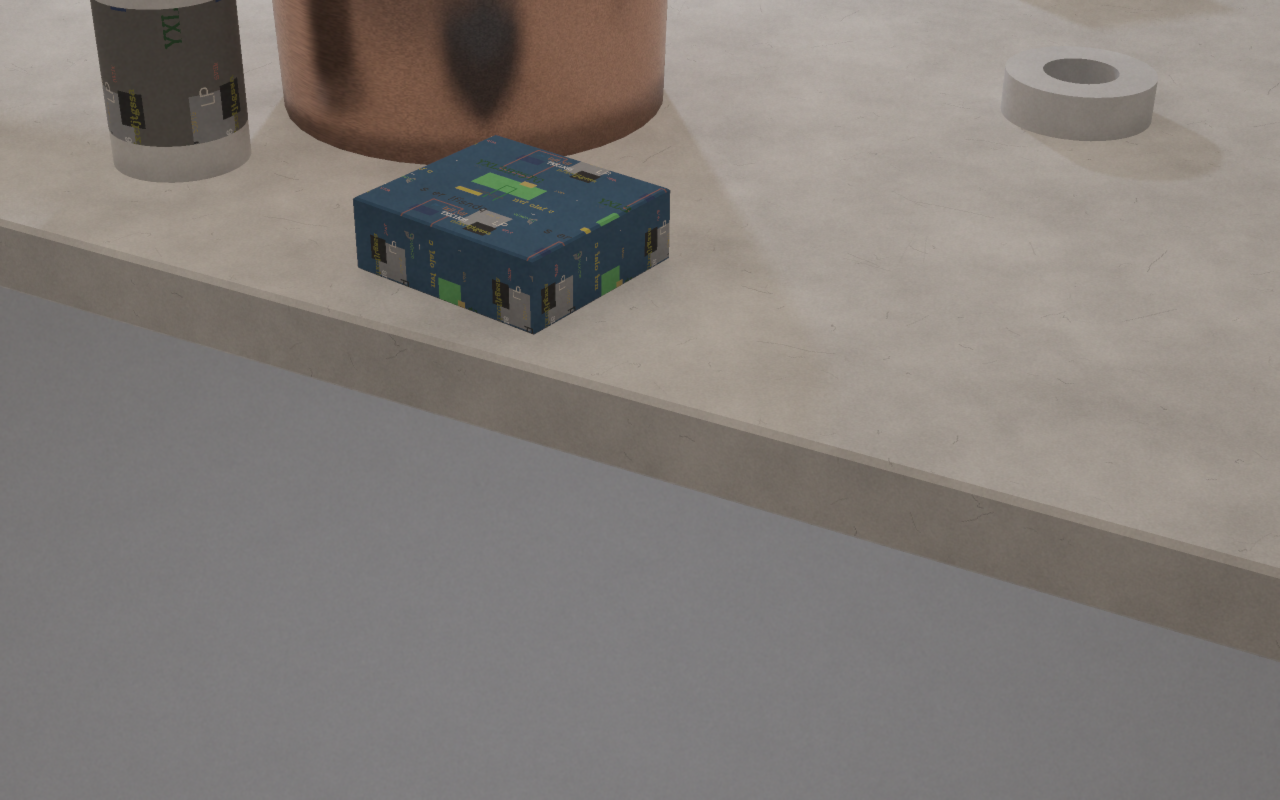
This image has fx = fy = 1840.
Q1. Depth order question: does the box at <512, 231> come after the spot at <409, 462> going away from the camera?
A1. No

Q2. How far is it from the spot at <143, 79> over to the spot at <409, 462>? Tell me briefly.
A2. Somewhere around 139.2 centimetres.

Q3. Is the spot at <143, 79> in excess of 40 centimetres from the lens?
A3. Yes

